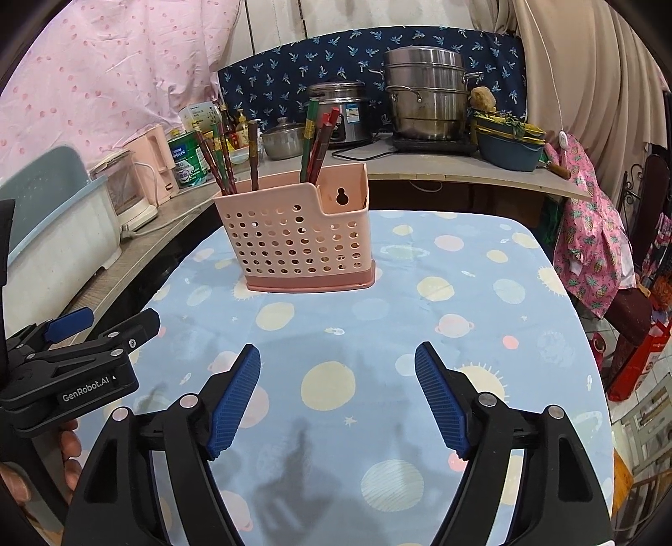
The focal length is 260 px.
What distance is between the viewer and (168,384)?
25.2 centimetres

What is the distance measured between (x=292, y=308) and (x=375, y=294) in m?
0.106

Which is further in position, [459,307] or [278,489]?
[459,307]

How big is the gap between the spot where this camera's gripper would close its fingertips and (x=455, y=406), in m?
0.068

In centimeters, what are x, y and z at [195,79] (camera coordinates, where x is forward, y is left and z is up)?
(78.2, 64.9, 92.8)

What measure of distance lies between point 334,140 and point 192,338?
2.644 feet

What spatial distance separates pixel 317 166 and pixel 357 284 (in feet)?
0.521

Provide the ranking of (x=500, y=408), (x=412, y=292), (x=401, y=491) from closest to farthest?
(x=500, y=408) → (x=401, y=491) → (x=412, y=292)

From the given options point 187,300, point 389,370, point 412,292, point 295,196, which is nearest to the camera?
point 389,370

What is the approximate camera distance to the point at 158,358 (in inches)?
11.18

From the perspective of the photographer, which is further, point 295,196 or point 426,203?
point 426,203

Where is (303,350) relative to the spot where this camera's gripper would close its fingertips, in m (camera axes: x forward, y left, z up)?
(0.143, 0.038, -0.037)

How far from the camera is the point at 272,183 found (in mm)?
319

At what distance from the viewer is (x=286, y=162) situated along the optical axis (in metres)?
0.822

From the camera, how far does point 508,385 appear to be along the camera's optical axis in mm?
196

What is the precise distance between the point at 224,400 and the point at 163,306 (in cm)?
38.8

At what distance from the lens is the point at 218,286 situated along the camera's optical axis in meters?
0.386

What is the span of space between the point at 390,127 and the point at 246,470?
129.9 centimetres

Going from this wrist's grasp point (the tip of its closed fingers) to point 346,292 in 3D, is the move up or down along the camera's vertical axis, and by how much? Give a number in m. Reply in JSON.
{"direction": "up", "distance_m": 0.023}

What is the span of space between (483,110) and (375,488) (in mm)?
1050

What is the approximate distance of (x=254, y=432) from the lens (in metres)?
0.205

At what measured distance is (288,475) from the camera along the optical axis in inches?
6.75

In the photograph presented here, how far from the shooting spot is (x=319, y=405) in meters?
0.222

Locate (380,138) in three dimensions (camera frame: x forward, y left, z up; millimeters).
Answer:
(991, -183, 620)

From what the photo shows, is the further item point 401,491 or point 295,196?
point 295,196

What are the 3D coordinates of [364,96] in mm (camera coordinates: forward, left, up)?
(780, -98, 684)

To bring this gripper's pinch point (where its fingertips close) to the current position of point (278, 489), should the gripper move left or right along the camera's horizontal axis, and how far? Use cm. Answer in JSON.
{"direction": "left", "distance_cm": 5.1}
